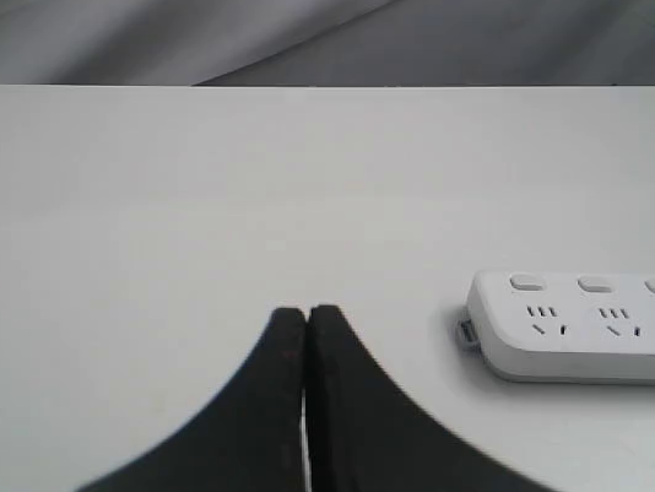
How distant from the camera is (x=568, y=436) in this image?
310 millimetres

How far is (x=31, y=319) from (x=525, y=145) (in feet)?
1.416

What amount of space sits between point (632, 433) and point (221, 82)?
76.0cm

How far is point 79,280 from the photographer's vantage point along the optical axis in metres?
0.381

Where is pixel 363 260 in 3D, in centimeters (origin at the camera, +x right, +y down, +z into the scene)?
(2.4, 1.0, 41.0)

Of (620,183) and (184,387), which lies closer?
(184,387)

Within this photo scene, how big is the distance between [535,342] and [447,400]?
5.4cm

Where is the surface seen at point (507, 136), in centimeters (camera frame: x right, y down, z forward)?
(16.8, -10.3, 57.1)

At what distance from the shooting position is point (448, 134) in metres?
0.569

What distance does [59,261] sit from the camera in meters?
0.395

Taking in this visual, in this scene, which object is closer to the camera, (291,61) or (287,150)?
(287,150)

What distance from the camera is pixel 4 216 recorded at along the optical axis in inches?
16.98

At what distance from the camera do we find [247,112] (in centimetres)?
59.1

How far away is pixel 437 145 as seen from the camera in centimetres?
55.0

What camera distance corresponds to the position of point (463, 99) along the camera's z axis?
639 millimetres

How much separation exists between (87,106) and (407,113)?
1.046ft

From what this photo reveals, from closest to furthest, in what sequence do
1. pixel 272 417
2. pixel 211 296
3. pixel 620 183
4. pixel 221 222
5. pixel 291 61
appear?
pixel 272 417 → pixel 211 296 → pixel 221 222 → pixel 620 183 → pixel 291 61

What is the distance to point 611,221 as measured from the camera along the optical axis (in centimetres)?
46.5

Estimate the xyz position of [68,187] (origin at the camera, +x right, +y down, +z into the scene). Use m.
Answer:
(-0.204, -0.046, 0.467)

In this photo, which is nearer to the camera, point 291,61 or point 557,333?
point 557,333

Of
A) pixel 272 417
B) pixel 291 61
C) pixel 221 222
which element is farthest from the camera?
pixel 291 61

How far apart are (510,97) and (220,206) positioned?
0.362 meters

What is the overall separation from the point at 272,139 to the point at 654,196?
320mm
